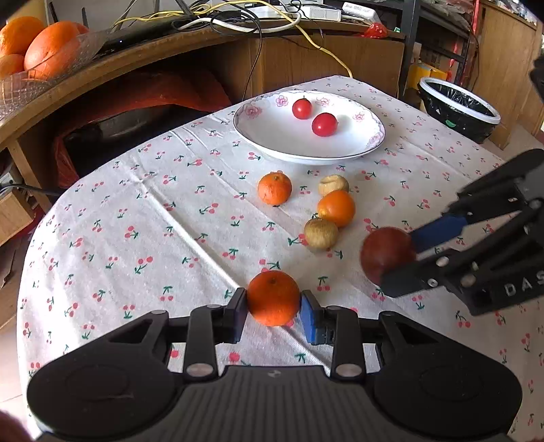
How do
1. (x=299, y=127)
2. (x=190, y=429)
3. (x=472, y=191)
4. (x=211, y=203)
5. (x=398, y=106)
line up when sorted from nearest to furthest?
(x=190, y=429)
(x=472, y=191)
(x=211, y=203)
(x=299, y=127)
(x=398, y=106)

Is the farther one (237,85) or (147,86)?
(237,85)

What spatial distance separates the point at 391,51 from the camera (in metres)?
0.455

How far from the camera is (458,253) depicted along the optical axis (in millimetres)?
103

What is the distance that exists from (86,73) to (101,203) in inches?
6.57

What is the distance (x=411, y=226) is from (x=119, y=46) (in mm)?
495

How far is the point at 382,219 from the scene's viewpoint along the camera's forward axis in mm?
220

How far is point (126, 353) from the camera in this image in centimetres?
5.8

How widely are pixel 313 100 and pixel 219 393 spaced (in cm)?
37.6

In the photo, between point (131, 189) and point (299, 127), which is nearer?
point (131, 189)

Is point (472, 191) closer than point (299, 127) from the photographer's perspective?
Yes

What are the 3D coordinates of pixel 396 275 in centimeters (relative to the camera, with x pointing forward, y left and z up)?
(13.9, -7.5, -2.4)

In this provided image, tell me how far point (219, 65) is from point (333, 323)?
0.569 m

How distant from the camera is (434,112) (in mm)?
501

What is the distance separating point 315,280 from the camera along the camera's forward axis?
7.17 inches

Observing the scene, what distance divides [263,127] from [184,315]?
244mm

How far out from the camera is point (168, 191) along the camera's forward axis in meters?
0.243

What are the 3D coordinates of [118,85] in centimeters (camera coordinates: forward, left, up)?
(33.1, 27.6, 27.0)

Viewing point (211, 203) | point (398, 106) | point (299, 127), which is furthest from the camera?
point (398, 106)

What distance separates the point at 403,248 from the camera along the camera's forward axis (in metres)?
0.150

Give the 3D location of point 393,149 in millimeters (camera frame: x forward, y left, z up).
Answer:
(293, -159, 114)

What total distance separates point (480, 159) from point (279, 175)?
327 mm

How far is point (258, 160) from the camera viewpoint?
277 millimetres
